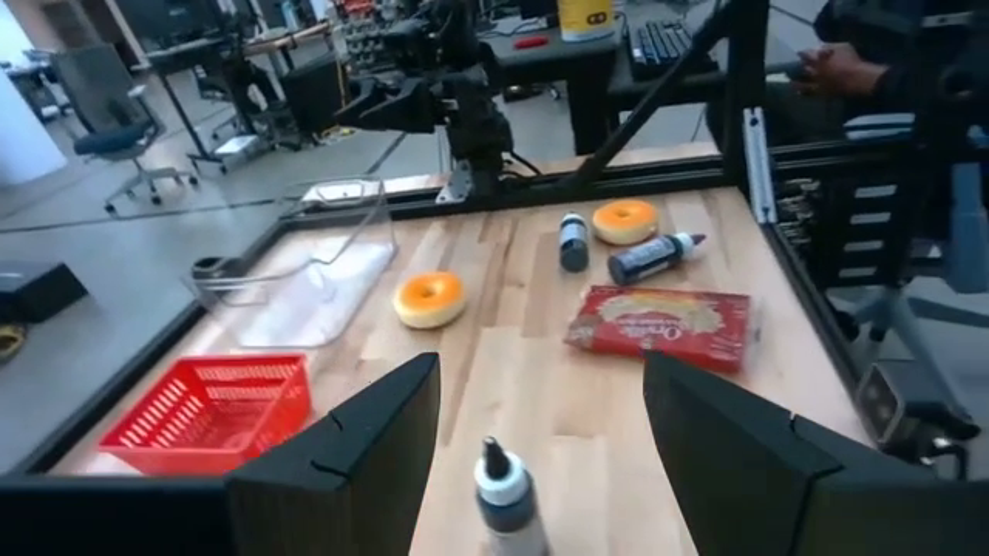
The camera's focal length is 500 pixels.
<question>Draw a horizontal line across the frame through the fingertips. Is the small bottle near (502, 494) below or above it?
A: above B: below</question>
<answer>B</answer>
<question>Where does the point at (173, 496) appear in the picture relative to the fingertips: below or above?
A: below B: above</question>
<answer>A</answer>
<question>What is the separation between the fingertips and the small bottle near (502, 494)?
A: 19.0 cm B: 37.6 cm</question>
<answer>A</answer>
